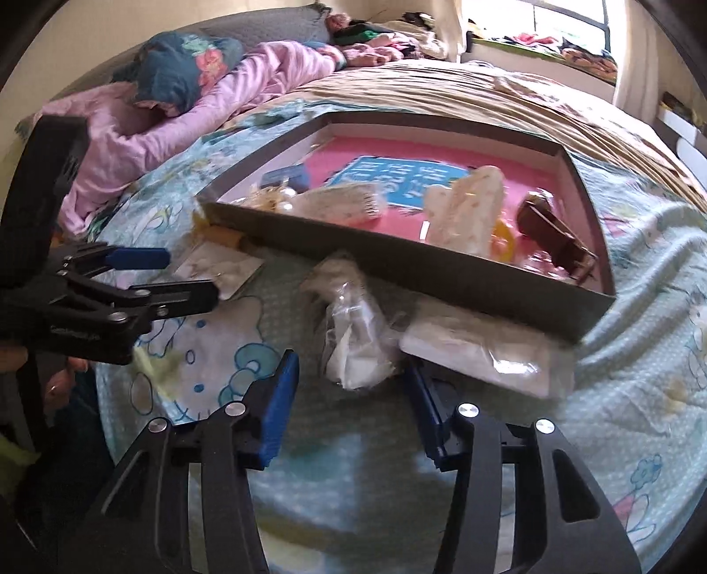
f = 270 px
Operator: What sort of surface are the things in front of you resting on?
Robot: They are resting on a bed covered with a patterned light blue sheet.
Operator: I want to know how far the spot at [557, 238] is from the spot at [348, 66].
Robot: 156.8 centimeters
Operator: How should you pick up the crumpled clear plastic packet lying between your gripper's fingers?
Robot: Pinch it gently, without crushing it.
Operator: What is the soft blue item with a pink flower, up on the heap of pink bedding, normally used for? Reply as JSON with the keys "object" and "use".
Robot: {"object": "pillow", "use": "resting the head on"}
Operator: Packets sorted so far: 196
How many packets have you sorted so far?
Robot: 196 packets
